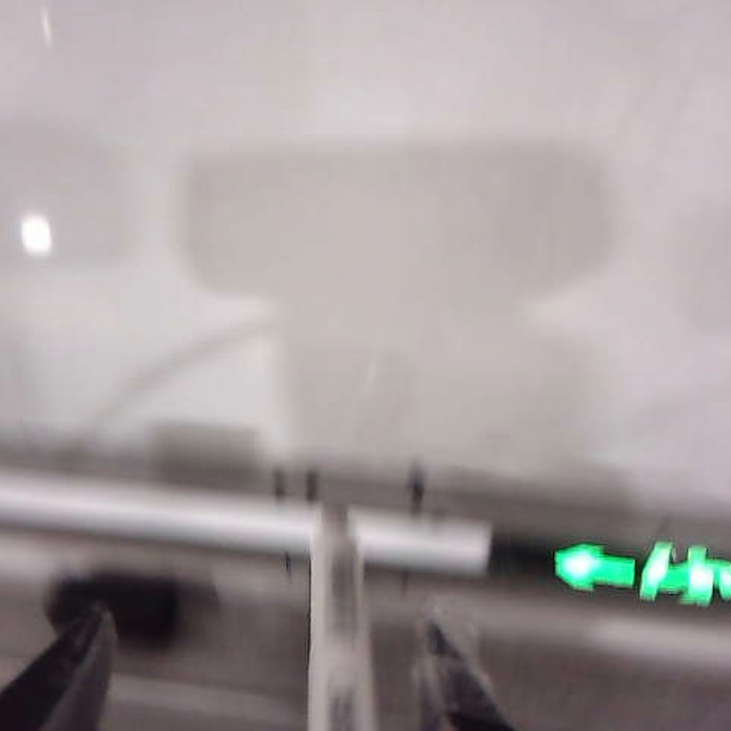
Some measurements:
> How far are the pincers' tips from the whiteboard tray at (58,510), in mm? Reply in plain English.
Distance is 140 mm.
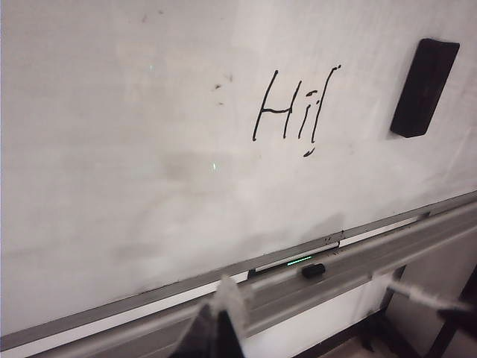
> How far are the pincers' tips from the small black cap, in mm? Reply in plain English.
Distance is 433 mm.
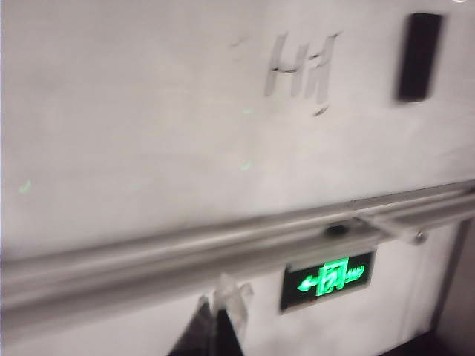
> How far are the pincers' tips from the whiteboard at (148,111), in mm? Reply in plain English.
Distance is 298 mm.
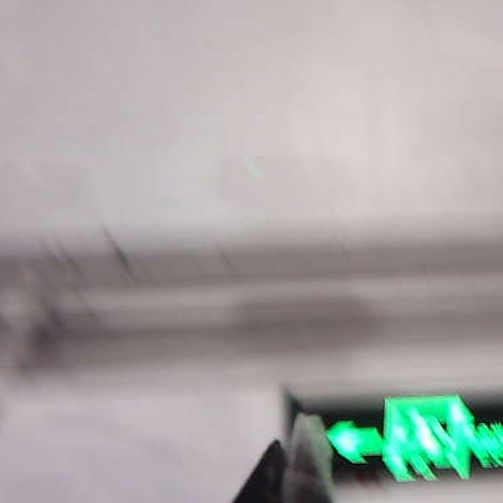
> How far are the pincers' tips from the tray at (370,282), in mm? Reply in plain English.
Distance is 296 mm.
